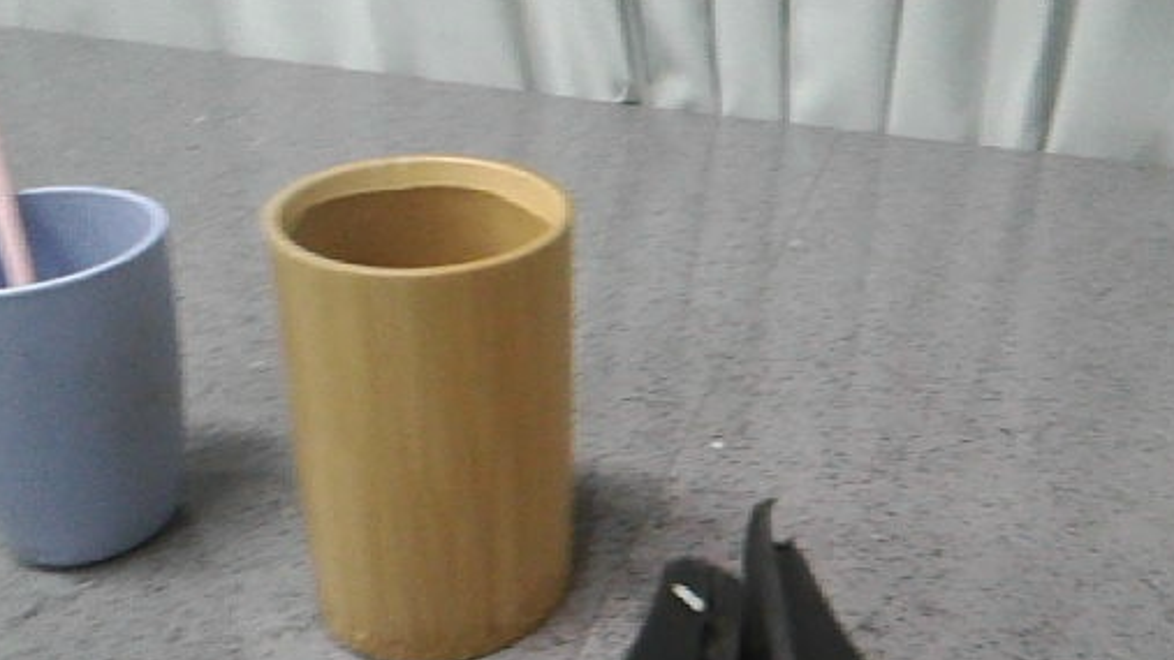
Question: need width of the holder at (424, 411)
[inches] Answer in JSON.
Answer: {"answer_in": 3.0}

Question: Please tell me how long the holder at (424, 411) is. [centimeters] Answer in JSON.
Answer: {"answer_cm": 15.1}

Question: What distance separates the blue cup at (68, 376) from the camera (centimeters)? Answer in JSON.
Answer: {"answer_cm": 33.3}

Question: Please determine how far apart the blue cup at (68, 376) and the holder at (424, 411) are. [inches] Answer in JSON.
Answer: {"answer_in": 4.6}

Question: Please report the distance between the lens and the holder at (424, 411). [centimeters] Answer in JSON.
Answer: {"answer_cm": 29.9}

